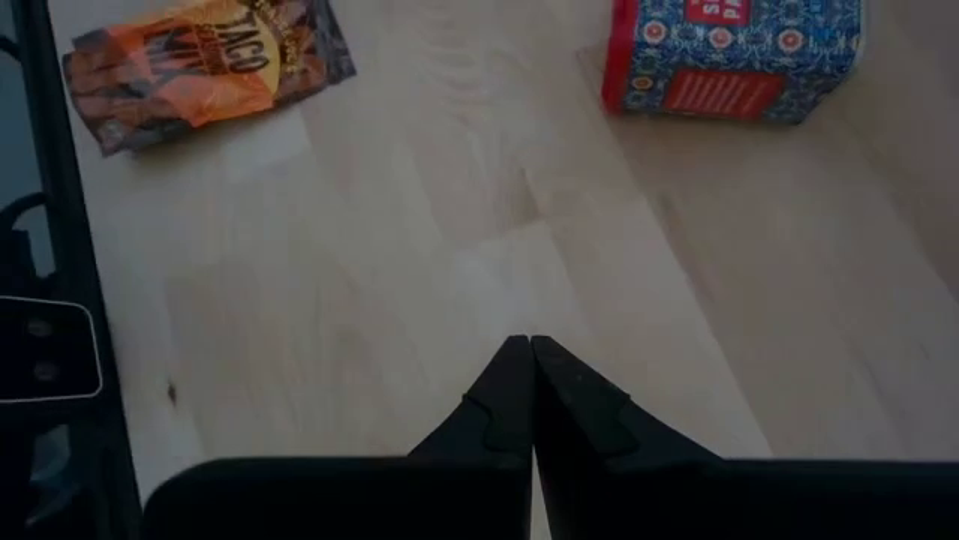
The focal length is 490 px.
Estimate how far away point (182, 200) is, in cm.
23.4
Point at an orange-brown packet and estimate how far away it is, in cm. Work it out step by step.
Position in the image: (228, 59)
Edges: (74, 102), (335, 24)
Size in the image = √((335 − 74)² + (102 − 24)²) = 272 px
Physical size ≈ 12.4 cm
Distance = focal length × physical size ÷ size in the image = 490 × 12.4 ÷ 272 = 22.3 cm
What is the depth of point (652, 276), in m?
0.199
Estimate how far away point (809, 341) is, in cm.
18.7
